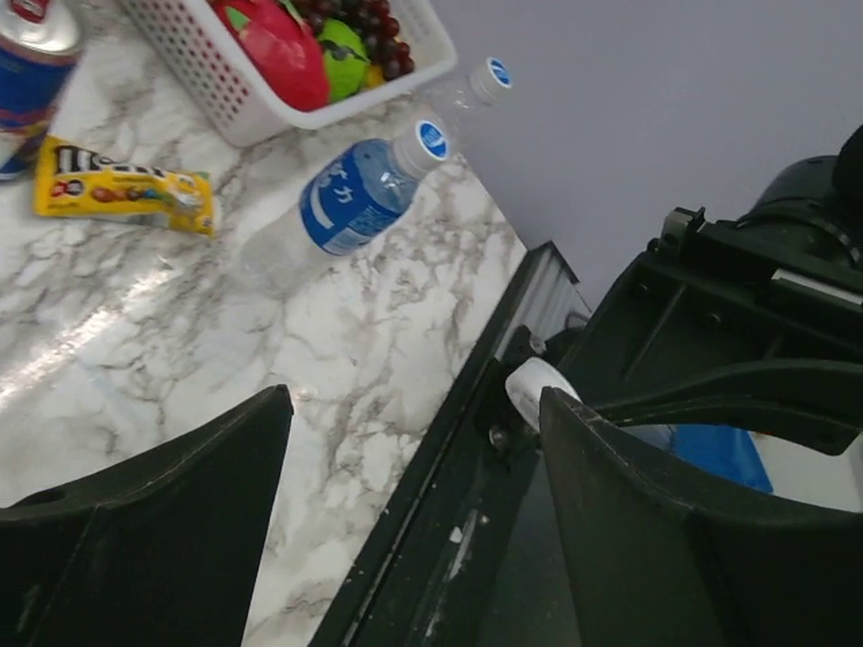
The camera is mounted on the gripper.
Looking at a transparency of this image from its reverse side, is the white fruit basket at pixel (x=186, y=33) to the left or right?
Right
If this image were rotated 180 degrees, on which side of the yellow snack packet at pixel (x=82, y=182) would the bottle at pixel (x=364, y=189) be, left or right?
Left
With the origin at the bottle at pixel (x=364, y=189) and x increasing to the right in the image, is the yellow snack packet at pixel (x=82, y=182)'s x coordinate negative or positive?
Negative
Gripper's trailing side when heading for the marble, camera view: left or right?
Right
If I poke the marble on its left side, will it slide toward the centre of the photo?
Yes
